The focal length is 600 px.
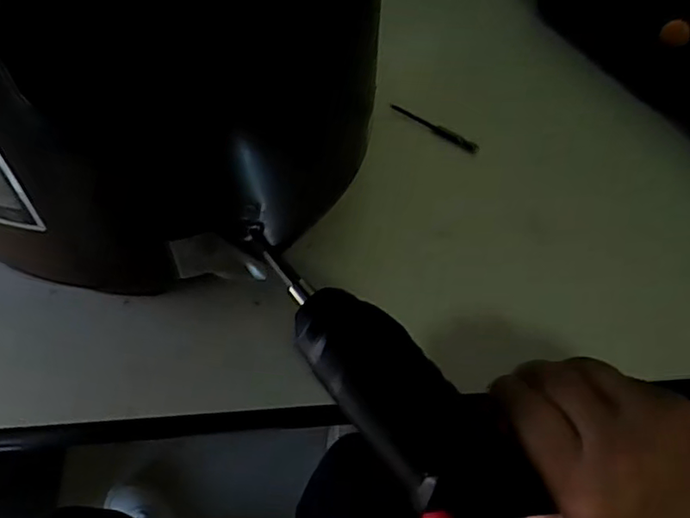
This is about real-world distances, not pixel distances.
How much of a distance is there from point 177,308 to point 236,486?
0.710 meters

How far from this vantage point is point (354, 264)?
352 millimetres

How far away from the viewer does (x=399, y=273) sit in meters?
0.350

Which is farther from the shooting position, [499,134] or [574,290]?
[499,134]

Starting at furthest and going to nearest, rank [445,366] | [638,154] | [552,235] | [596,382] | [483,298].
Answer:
[638,154], [552,235], [483,298], [445,366], [596,382]

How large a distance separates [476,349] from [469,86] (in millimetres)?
216

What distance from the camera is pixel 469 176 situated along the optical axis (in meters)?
0.397

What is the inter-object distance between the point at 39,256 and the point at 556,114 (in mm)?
355

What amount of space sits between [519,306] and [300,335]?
0.463ft

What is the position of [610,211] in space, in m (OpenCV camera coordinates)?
(0.172, -0.031, 0.385)

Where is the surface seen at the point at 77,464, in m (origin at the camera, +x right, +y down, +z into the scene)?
(-0.470, 0.361, 1.048)

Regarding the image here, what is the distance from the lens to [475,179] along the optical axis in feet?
1.297

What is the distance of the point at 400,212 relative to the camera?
0.378 meters

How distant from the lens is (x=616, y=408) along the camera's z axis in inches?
9.01

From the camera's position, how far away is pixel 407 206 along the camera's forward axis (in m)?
0.380

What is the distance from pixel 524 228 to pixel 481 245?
32mm

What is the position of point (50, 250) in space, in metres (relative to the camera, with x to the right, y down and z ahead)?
(-0.164, -0.005, 0.331)

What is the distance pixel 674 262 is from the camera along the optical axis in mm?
365

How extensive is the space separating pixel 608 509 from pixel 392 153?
0.258m

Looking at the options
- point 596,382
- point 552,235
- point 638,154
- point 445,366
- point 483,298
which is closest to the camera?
point 596,382

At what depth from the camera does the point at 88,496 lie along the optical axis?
1031 millimetres

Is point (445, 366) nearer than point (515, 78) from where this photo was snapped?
Yes

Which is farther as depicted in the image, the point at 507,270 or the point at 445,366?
the point at 507,270
